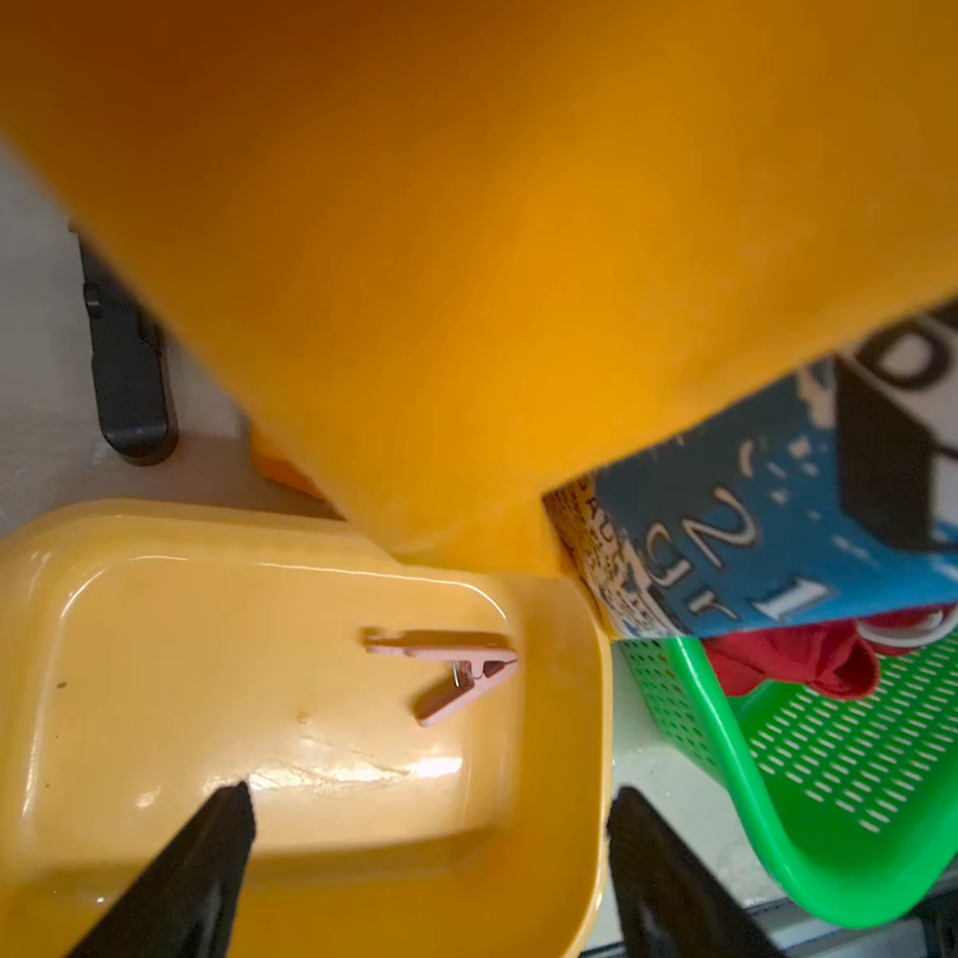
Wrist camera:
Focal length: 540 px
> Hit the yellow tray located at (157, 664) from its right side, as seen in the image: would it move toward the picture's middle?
No.
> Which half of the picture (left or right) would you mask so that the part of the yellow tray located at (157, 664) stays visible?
Right.
